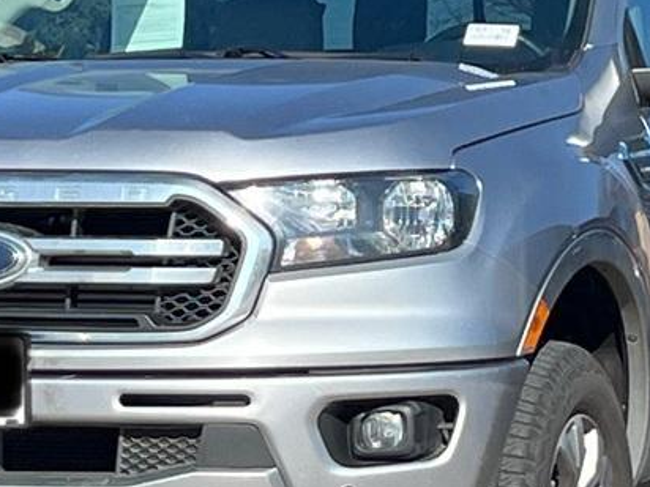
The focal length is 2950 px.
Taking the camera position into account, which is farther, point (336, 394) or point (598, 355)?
point (598, 355)

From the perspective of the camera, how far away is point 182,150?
5572 mm

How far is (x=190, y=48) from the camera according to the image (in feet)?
22.2

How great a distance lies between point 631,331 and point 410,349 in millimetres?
1067

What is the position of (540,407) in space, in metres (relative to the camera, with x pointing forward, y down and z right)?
(5.81, 0.32, 0.42)

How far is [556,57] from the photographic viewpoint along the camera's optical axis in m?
6.56

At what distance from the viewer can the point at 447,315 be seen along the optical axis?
556cm

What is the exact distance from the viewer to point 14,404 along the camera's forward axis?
554 cm

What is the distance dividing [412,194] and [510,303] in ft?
0.96

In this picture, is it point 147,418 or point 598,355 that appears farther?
point 598,355

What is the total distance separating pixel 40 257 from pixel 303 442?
0.61m

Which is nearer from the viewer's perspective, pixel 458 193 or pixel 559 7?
pixel 458 193

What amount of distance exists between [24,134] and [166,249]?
430mm

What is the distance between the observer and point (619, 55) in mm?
6669

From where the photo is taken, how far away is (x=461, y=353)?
18.3ft

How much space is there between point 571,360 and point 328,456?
0.72 meters

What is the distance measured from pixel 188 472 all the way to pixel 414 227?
639mm

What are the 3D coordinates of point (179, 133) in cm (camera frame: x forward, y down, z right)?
(562, -21, -28)

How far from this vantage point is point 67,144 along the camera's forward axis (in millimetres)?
5651

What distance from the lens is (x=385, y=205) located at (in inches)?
221

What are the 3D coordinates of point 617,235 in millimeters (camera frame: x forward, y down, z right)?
(6245, -17, 619)
